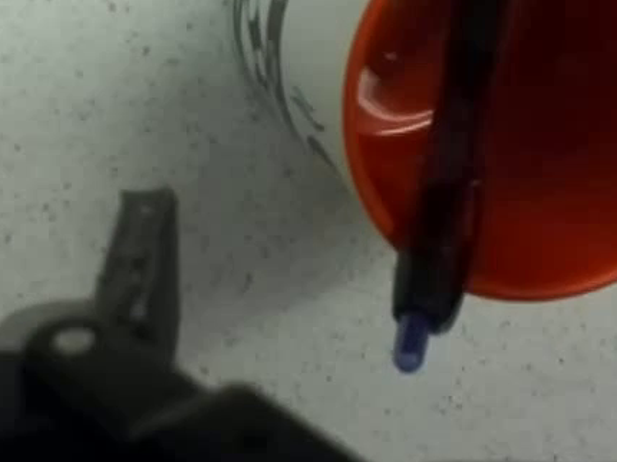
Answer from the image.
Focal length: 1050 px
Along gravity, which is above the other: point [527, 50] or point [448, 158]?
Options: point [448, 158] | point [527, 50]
point [448, 158]
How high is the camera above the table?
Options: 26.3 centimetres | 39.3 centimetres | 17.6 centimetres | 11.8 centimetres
26.3 centimetres
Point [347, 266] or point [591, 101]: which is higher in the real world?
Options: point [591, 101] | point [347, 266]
point [591, 101]
